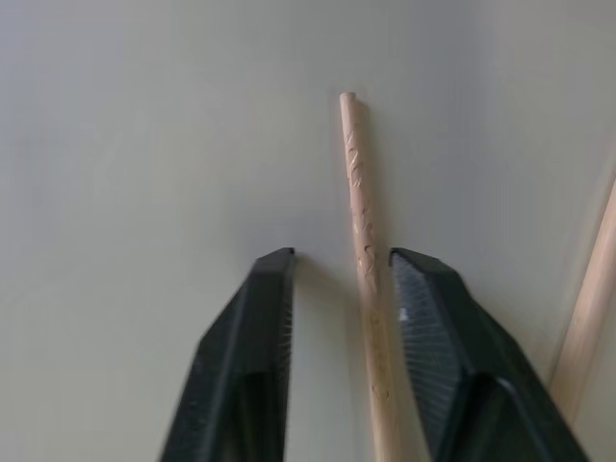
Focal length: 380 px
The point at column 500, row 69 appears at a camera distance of 111 millimetres.
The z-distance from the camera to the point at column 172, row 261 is 103 millimetres.
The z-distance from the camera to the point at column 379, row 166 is 106 millimetres.
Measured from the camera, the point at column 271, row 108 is 104 millimetres away.
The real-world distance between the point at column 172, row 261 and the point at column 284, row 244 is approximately 30 millimetres.
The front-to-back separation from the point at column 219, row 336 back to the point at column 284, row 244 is 34 millimetres.
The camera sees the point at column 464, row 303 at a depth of 73 millimetres.
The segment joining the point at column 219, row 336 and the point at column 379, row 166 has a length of 64 millimetres.
